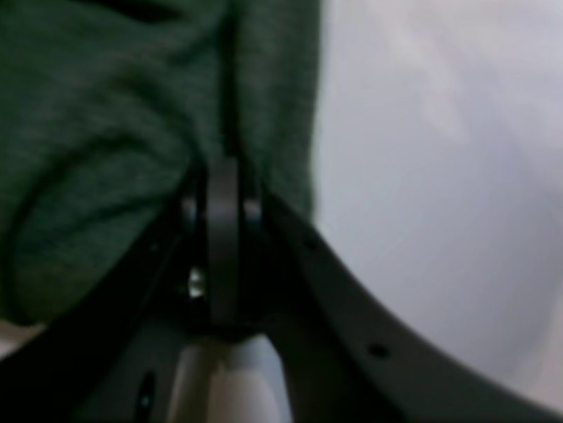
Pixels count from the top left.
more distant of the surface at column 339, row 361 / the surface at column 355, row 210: The surface at column 355, row 210
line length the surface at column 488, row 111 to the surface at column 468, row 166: 1.6 centimetres
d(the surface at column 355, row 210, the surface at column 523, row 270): 4.8 centimetres
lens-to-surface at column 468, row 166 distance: 11.7 centimetres
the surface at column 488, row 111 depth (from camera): 11.5 centimetres
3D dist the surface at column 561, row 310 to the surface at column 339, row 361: 8.8 centimetres
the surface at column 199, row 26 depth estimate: 11.7 centimetres
